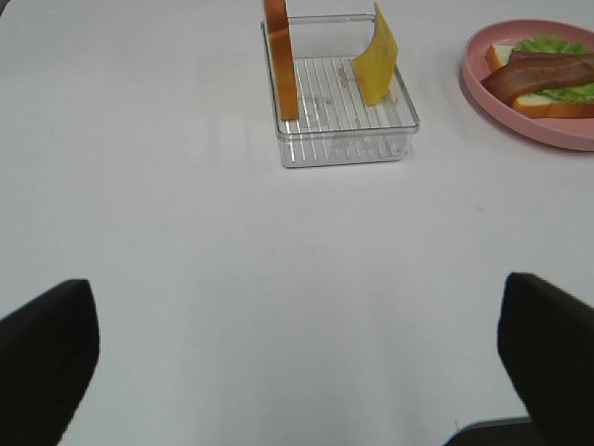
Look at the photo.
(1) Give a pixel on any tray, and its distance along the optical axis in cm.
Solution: (346, 146), 46.6 centimeters
